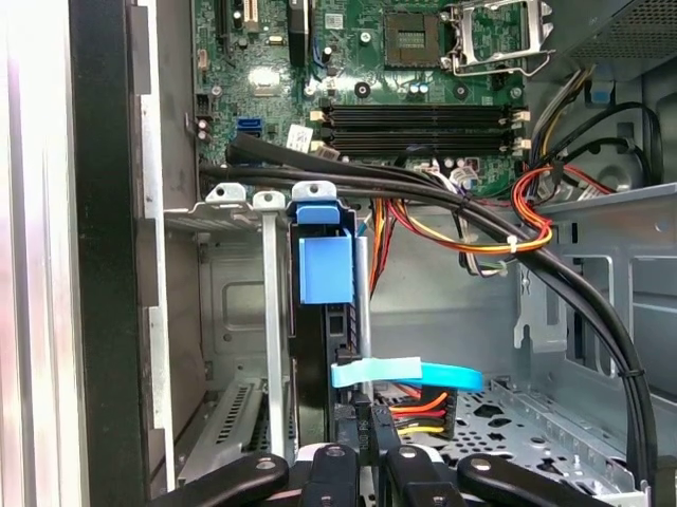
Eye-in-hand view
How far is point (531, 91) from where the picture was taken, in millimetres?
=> 329 millimetres.
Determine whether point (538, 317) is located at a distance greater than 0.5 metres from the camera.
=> No.
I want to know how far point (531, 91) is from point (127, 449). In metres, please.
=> 0.353 metres.
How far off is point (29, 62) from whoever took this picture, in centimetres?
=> 30.3 centimetres.
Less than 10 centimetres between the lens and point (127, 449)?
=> No.
